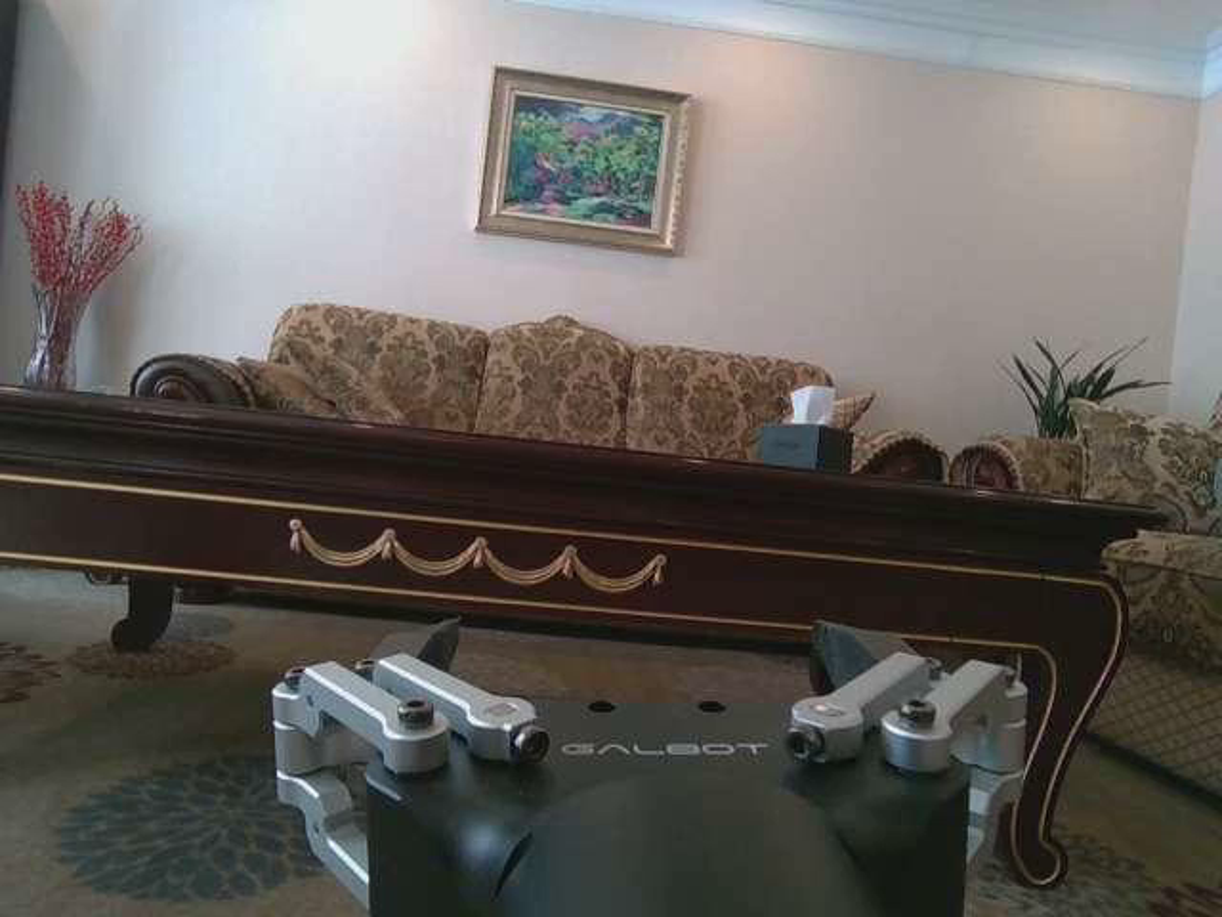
Query: will need to grip the framed painting at [583, 157], how wide is it
Result: 0.78 m
Query: How far from the camera would you say the white tissue at [812, 402] is?
Result: 1.28 m
Query: From this vantage point, how far off is the framed painting at [583, 157]?
Result: 2.95 m
